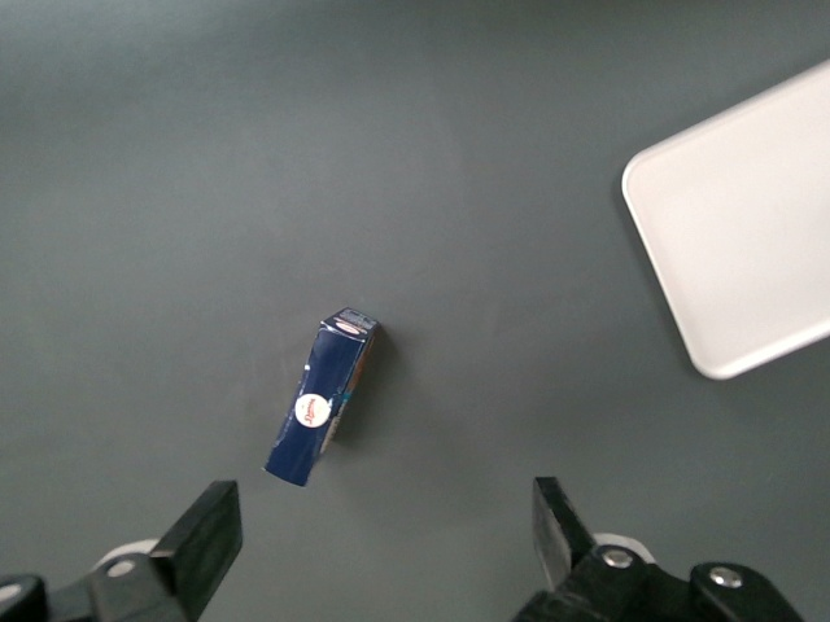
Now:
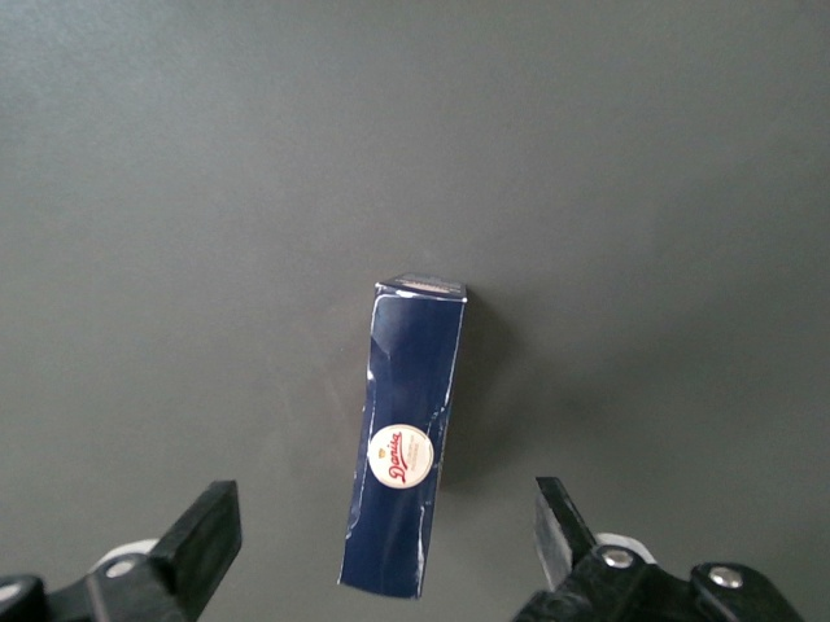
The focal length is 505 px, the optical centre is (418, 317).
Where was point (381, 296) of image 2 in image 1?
[322, 328]
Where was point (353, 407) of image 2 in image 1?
[294, 379]
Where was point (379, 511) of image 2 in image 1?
[295, 436]
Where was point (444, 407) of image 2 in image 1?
[341, 392]
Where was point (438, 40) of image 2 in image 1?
[399, 177]
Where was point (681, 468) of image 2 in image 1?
[480, 461]
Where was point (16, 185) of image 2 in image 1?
[114, 189]
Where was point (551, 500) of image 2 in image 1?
on the gripper
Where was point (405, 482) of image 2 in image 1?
[311, 424]
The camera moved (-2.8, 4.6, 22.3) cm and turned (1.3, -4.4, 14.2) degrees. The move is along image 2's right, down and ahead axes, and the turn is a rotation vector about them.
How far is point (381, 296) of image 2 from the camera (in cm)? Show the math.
Match in image 1: (322, 328)
Lens distortion: small
Without the rotation = (322, 328) rotated by (-1.3, 4.4, -14.2) degrees = (368, 357)
Disparity in y = 357 − 296 = 61 px
Pixels from centre = 357 − 317 = 40 px
Depth = (focal length × move down − pixels from centre × move ahead) ÷ disparity = (505 × 4.6 − 40 × 22.3) ÷ 61 = (2323 − 892) ÷ 61 = 1431 ÷ 61 = 23.5 cm
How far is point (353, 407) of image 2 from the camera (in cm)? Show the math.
Match in image 1: (294, 379)
Lens distortion: small
Without the rotation = (294, 379) rotated by (-1.3, 4.4, -14.2) degrees = (354, 413)
Disparity in y = 413 − 407 = 6 px, too small to triangulate
Depth by eye ≈ 36.5 cm
